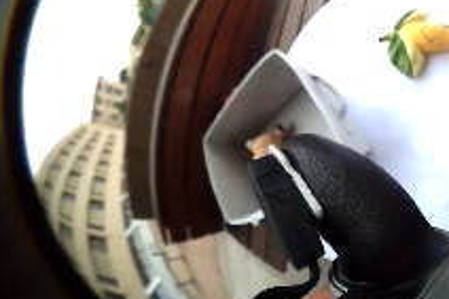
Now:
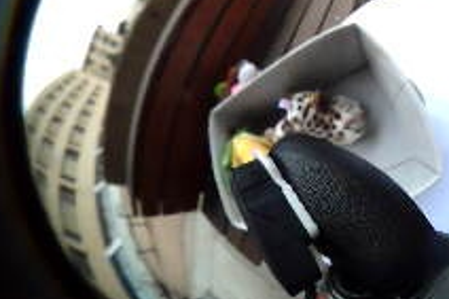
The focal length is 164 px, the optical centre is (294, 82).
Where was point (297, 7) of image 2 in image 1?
[273, 29]
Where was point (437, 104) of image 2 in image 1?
[373, 101]
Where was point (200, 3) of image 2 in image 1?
[185, 48]
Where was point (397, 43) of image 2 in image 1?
[333, 51]
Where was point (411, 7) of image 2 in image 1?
[346, 11]
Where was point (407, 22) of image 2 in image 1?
[342, 28]
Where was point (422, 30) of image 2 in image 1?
[356, 32]
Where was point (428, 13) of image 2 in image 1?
[363, 12]
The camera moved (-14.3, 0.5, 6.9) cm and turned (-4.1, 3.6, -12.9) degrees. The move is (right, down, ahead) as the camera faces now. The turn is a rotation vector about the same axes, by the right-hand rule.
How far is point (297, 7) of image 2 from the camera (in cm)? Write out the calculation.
Match in image 1: (273, 29)
Lens distortion: small
Without the rotation = (273, 29) rotated by (4.1, -3.6, 12.9) degrees = (276, 11)
Parallax in x = 276 - 297 = -21 px
Pixels from centre = 276 - 294 = -18 px
Depth = (focal length * move right - pixels from centre * move ahead) / parallax = (164 * (-14.3) - (-18) * 6.9) / (-21) = (-2345.2 - (-124.2)) / (-21) = -2221 / (-21) = 105.8 cm
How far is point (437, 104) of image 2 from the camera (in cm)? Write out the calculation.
Match in image 1: (373, 101)
Lens distortion: too large to triangulate
Estimated depth: about 24.6 cm
